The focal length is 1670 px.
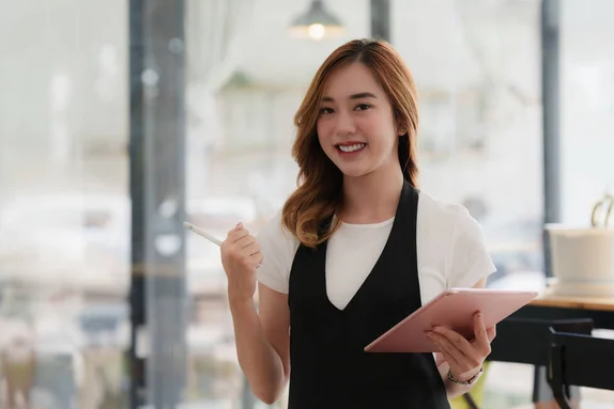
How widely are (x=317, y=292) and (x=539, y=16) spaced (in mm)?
5692

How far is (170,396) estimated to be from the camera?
737 cm

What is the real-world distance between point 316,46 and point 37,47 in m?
1.44

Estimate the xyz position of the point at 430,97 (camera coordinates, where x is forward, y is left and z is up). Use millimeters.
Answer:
(8245, -609, 527)

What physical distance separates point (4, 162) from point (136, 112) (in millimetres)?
686

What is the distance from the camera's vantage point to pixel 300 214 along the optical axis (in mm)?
3232

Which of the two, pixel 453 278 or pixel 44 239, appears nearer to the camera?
pixel 453 278

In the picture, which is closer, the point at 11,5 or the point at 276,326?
the point at 276,326

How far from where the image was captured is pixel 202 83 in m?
7.37

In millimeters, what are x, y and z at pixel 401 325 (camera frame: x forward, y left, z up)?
(2686, -152, -194)

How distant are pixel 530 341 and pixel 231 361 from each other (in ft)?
10.3

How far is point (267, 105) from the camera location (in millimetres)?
7594

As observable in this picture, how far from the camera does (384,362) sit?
2.99 meters

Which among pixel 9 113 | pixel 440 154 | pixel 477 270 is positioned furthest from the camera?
pixel 440 154

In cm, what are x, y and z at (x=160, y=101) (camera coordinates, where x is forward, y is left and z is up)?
(723, 63, 44)

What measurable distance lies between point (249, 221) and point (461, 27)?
5.15 ft

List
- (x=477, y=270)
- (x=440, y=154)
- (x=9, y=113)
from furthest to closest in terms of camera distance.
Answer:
1. (x=440, y=154)
2. (x=9, y=113)
3. (x=477, y=270)

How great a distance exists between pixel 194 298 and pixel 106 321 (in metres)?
0.50

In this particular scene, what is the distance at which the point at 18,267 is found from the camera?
6756 millimetres

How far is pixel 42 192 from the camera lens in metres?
6.83

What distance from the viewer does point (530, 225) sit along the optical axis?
8548 mm

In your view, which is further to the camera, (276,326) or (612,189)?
(612,189)

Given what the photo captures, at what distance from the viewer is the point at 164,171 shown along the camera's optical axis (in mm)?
7275
